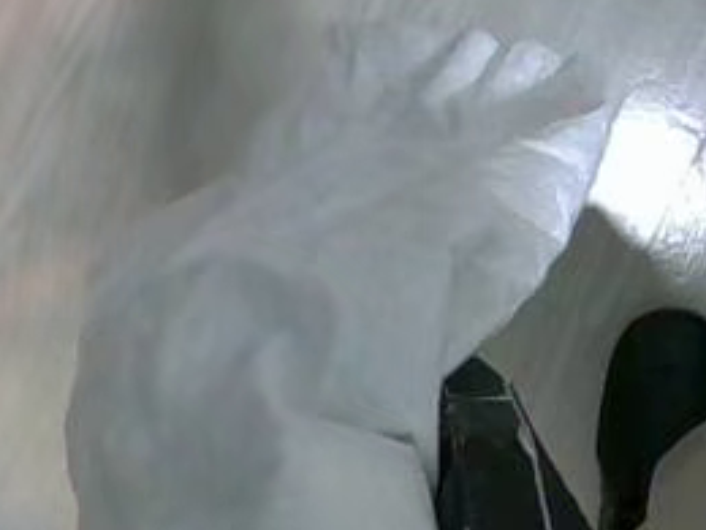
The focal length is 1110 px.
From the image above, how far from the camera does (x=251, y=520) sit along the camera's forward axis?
0.224ft

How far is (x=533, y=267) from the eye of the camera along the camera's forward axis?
10.7cm

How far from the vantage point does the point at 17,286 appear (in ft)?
2.26

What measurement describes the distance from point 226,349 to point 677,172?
601mm

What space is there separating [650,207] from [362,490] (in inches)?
23.77

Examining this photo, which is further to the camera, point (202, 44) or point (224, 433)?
point (202, 44)

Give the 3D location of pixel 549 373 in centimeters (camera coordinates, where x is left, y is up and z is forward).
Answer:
(-11.9, -6.6, 66.8)

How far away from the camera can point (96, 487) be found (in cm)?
7.6

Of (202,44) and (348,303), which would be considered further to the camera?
(202,44)

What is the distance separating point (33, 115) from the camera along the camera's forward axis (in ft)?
2.21

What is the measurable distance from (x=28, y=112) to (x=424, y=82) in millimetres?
578

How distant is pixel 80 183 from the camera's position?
0.68m

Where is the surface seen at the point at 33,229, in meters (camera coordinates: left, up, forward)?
(0.200, 0.022, 0.684)

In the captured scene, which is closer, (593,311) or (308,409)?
(308,409)

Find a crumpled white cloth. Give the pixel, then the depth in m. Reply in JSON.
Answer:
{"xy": [302, 357], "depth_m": 0.077}

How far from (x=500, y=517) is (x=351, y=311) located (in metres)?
0.02

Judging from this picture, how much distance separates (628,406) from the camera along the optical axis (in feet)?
2.04

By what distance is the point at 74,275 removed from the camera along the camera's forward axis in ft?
2.25
